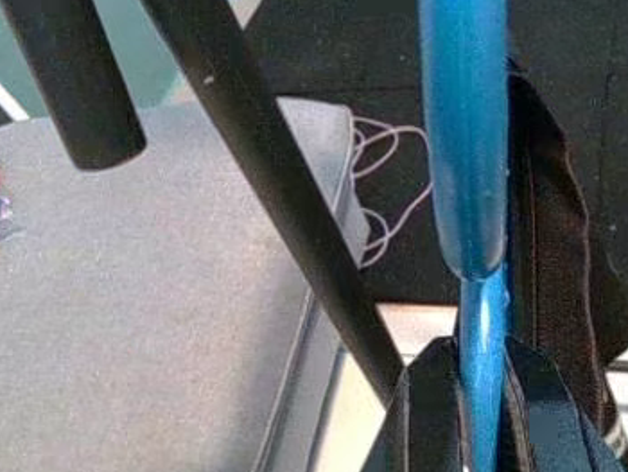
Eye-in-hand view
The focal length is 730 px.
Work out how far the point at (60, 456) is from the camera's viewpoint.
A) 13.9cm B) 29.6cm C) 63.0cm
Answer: C
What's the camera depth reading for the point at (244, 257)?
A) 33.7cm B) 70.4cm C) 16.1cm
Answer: B
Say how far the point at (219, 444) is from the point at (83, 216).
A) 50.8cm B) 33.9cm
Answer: B
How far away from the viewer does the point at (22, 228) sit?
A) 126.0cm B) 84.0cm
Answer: B
